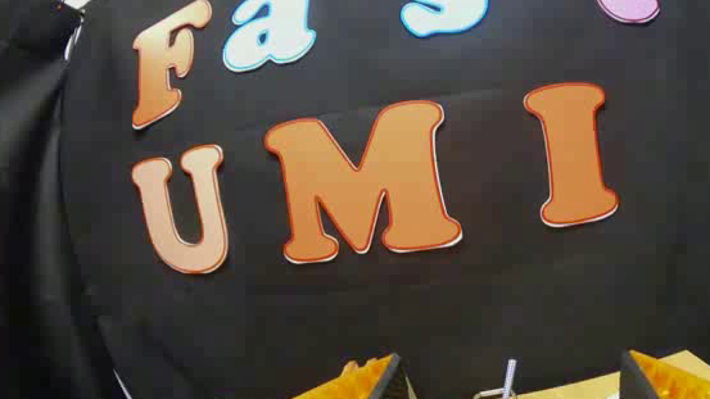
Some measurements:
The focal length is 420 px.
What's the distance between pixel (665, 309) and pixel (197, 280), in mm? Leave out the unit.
968
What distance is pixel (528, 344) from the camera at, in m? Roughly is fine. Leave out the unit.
0.68
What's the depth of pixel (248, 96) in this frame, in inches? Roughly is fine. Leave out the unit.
32
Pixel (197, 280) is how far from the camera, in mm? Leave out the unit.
881
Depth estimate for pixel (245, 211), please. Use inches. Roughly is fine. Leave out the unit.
32
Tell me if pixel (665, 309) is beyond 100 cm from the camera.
No.
